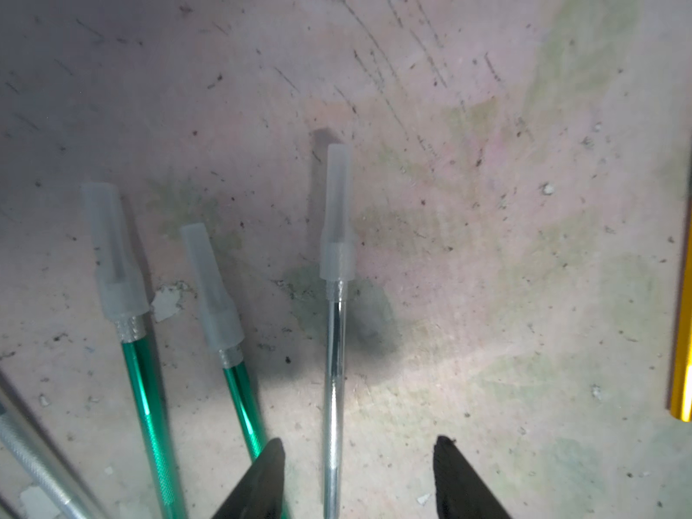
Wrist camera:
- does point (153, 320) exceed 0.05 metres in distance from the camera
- yes
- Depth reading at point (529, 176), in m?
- 0.102 metres
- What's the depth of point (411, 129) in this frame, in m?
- 0.097 metres
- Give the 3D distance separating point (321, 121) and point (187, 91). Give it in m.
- 0.040 metres
